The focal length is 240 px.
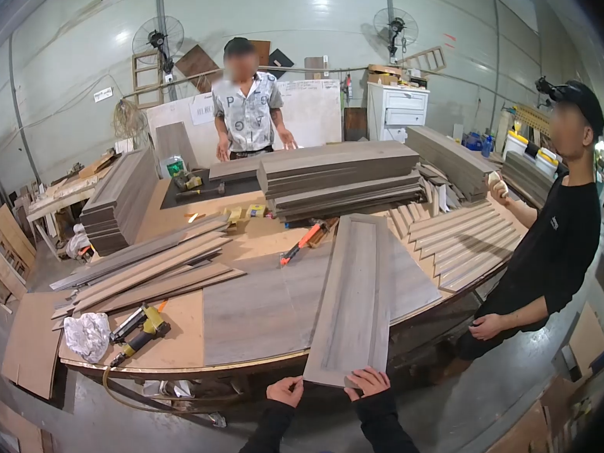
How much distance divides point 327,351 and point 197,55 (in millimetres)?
2723

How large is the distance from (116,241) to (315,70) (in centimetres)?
256.4

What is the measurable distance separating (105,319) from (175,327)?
0.838ft

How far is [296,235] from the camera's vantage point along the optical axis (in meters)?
0.913

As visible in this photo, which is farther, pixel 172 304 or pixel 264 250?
pixel 264 250

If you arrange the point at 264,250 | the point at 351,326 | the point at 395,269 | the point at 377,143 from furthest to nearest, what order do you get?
the point at 377,143
the point at 264,250
the point at 395,269
the point at 351,326

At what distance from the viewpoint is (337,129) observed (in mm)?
2783

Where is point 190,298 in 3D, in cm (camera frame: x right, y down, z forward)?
(-34.3, 22.8, 66.1)

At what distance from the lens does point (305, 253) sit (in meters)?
0.819

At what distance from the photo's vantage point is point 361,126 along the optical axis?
2817 mm

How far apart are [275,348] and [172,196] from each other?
96.4cm

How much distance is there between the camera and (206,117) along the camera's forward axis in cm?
226.6

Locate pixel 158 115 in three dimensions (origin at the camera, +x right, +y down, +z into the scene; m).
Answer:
(-1.600, -1.252, 2.121)

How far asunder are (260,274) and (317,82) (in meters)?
2.450

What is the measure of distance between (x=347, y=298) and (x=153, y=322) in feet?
1.863

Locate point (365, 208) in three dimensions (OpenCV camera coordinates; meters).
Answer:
(0.264, -0.076, 0.973)

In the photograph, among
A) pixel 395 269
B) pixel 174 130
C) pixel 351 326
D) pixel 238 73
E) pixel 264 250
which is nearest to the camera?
pixel 351 326

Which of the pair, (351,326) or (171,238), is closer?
(351,326)

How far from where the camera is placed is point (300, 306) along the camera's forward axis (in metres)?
0.660

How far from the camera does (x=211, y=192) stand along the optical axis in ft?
3.694

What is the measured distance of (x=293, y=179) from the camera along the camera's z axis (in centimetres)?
81.4

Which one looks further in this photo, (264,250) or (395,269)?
(264,250)

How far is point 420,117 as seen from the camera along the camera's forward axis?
2.457 metres
